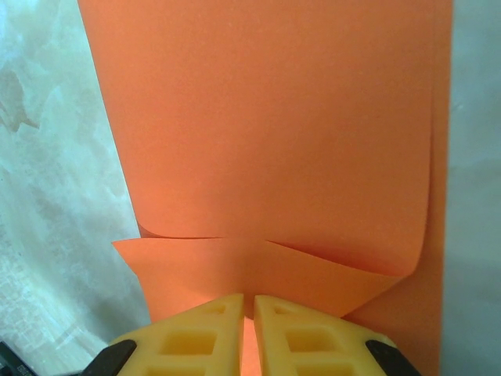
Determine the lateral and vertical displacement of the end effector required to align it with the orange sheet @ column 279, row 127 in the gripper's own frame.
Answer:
0.2 inches to the right / 2.2 inches up
